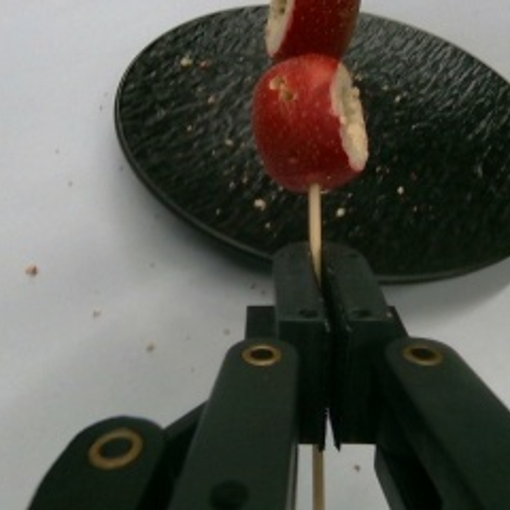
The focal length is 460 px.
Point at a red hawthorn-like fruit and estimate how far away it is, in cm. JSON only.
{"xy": [309, 132], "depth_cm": 9.0}
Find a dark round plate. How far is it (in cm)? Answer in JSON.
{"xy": [447, 205], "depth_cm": 20.1}
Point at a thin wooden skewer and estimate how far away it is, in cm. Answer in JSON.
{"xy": [315, 185], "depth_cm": 9.7}
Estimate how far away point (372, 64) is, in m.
0.27
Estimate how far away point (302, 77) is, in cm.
8.9
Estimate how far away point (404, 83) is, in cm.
26.2
